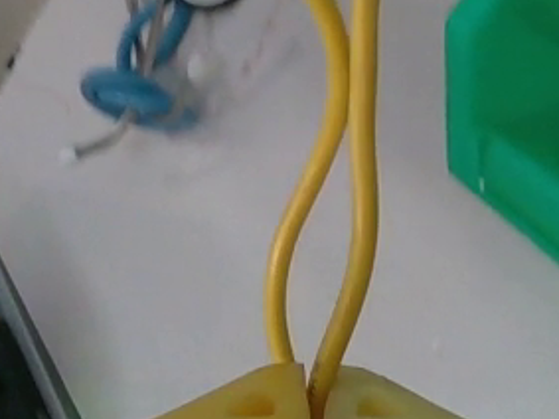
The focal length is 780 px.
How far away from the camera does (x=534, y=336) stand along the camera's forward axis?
0.847 ft

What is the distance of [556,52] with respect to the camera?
226 millimetres

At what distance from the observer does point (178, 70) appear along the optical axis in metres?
0.404

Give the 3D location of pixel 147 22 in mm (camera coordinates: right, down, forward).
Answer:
(-68, -97, 398)

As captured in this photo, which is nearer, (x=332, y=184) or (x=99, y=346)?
(x=332, y=184)

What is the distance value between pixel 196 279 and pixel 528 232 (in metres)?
0.179

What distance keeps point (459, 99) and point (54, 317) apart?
0.292 metres

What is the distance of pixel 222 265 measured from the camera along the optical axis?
0.359 m

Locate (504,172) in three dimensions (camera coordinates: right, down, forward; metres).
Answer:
(0.067, -0.011, 0.229)

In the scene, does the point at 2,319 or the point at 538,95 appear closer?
the point at 538,95

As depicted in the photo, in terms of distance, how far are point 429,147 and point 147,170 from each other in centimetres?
16.8

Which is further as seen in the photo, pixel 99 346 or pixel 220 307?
pixel 99 346

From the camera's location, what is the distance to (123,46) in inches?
15.77

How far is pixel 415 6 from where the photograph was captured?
12.25 inches

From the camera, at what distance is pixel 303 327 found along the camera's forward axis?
323 mm

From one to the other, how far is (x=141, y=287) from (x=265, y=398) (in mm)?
318

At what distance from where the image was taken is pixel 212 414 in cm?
8.1

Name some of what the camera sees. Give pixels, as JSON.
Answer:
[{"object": "doubled yellow cable", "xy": [338, 72]}]
